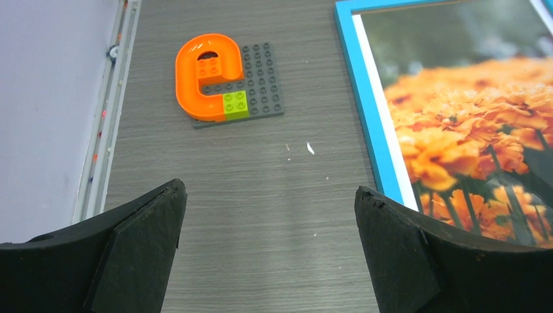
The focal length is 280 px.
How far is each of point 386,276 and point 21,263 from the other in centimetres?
11.0

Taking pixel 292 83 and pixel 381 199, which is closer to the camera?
pixel 381 199

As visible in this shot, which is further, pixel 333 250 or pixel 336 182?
pixel 336 182

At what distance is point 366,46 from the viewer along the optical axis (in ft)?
1.387

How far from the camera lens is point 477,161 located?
0.350m

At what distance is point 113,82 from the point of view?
45.2 centimetres

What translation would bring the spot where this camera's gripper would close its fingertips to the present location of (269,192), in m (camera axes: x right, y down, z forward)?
(-0.006, 0.027, 0.210)

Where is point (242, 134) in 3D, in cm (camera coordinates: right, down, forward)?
(-4.7, -3.1, 39.2)

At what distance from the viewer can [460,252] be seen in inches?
2.62

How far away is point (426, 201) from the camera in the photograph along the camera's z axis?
0.334 metres

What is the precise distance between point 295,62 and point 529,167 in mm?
336

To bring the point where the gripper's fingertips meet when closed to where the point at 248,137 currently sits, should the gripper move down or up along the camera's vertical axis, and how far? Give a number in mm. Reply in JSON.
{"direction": "up", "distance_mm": 45}

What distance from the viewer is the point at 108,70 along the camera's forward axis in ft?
1.647

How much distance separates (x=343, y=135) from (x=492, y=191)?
0.619ft

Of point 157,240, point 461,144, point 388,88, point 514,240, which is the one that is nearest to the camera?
point 157,240

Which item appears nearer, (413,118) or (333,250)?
(333,250)

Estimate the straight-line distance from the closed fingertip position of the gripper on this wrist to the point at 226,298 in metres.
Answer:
0.225

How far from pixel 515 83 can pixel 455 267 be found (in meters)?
0.449

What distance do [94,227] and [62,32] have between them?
18.23 inches

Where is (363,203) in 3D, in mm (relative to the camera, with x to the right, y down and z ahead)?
(42, 22, 136)

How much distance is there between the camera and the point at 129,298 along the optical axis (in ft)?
0.303

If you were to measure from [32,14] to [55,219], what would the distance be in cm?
27.0

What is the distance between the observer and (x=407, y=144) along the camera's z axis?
0.362 m

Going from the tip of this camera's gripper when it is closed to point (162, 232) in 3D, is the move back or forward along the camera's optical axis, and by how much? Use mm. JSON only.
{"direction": "back", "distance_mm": 30}

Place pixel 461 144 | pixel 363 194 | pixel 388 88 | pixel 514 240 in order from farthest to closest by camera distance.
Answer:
pixel 388 88, pixel 461 144, pixel 514 240, pixel 363 194

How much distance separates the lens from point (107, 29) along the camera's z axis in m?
0.527

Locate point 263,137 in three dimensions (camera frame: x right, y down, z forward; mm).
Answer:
(-18, -26, 388)
